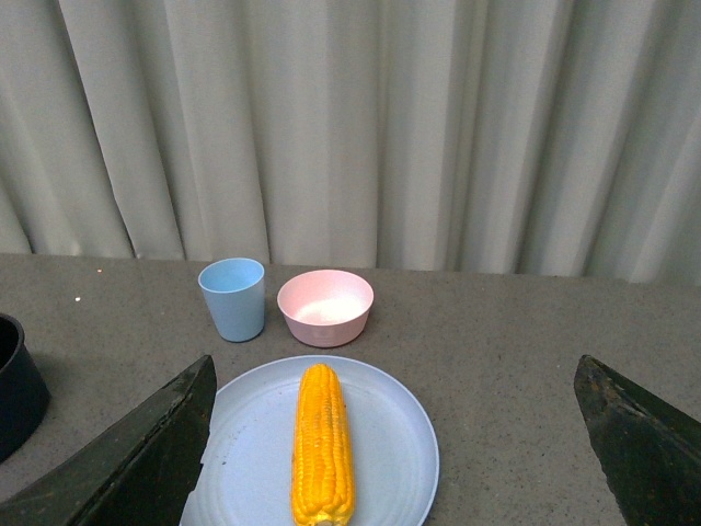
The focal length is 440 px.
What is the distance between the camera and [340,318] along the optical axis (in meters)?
0.585

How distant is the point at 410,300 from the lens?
624 mm

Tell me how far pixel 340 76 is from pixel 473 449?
1.498 ft

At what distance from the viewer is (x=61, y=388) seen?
48.2 centimetres

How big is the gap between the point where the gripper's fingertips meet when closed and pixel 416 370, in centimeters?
41.4

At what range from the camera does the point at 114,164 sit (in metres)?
0.620

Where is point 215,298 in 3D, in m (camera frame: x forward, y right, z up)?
(0.501, -0.156, -0.035)

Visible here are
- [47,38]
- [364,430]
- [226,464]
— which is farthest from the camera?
[47,38]

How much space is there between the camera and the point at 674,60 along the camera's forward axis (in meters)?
0.538

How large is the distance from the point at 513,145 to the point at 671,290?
325 mm

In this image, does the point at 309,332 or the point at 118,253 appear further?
the point at 118,253

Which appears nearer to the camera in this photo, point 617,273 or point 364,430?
point 364,430

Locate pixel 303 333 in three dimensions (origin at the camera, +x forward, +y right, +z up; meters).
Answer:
(0.525, -0.057, -0.078)

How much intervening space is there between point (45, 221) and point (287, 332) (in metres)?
0.483

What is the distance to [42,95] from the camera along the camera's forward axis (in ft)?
1.917

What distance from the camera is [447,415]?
0.441 meters

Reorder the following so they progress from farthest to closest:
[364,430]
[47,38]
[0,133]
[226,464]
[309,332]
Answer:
[0,133] → [47,38] → [309,332] → [364,430] → [226,464]

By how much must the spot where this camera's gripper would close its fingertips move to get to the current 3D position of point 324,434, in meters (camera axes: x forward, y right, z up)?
(0.260, -0.030, -0.115)

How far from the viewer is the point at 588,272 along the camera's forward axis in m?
0.710

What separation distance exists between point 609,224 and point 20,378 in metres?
0.778

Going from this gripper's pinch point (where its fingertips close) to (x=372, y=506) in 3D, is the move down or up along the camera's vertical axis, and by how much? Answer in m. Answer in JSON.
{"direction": "down", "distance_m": 0.172}

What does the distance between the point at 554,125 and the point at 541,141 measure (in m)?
0.034

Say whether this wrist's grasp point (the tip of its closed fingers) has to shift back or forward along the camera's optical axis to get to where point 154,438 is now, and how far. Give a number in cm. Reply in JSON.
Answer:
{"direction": "back", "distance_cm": 2.7}

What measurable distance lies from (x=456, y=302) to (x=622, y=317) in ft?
0.723

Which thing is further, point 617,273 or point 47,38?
point 617,273

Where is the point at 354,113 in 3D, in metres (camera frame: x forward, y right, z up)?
(0.583, 0.004, 0.207)

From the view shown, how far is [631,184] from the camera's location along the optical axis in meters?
0.632
